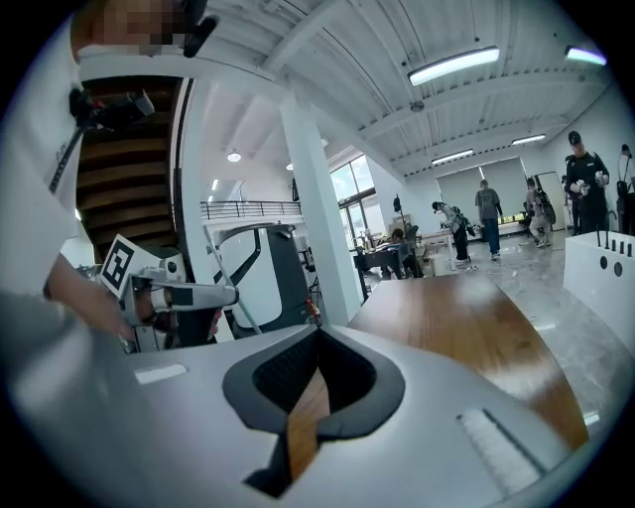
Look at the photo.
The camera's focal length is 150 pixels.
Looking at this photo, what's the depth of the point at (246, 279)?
Depth: 107.8cm.
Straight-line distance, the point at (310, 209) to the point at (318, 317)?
Around 101.6cm, point to point.
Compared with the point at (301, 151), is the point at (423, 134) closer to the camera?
no
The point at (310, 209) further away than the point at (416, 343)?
yes
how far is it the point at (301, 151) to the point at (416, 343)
approx 140.8cm
